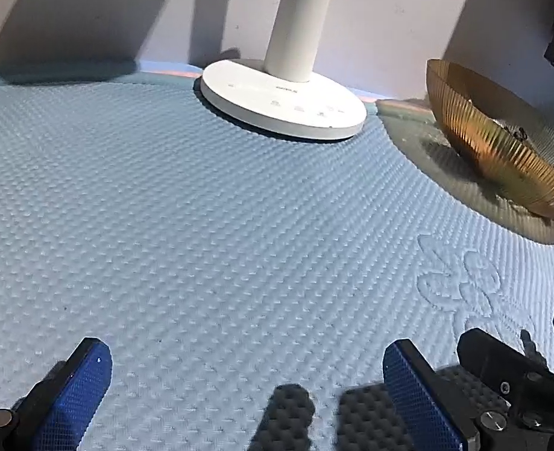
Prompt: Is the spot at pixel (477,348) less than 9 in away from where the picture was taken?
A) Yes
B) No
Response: A) Yes

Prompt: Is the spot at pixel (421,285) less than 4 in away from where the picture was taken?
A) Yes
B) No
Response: B) No

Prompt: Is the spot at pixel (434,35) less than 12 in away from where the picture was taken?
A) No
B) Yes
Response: A) No

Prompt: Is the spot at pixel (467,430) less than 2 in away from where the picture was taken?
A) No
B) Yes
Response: A) No

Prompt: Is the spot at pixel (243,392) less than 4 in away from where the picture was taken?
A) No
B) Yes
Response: A) No

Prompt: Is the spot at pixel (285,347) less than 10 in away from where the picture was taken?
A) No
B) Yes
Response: B) Yes

